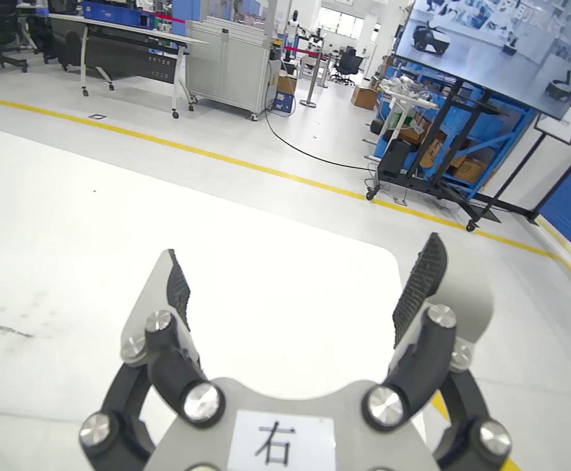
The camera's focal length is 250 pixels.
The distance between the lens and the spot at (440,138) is 2.38 metres.
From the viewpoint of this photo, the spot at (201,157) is 2.10 metres away.
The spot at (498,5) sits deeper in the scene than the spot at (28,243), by 1.07 metres.
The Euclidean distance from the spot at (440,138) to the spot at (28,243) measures 2.96 metres.
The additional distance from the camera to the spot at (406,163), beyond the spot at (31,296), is 2.21 metres.
